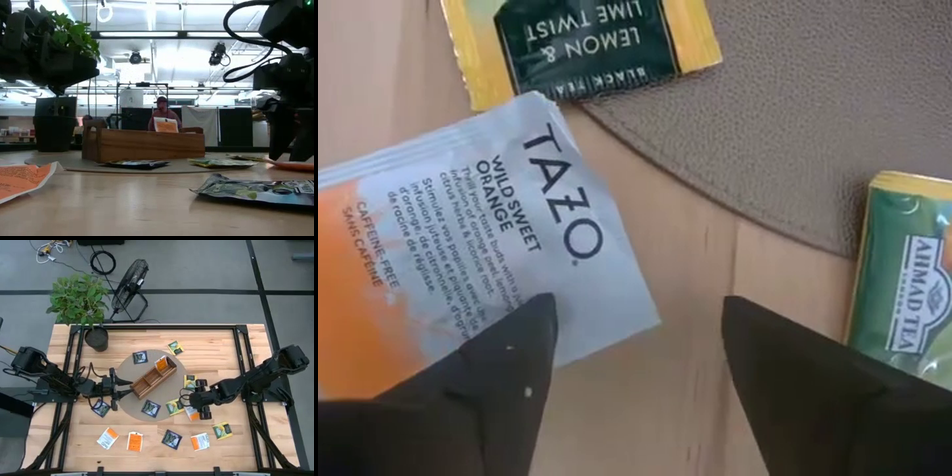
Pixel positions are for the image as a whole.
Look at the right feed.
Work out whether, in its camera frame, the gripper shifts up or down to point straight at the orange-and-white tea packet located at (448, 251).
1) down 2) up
2
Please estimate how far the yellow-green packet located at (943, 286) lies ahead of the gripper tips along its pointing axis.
0.5 cm
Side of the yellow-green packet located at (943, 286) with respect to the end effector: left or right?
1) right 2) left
1
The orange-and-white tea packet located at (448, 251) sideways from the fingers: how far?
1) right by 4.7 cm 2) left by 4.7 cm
2
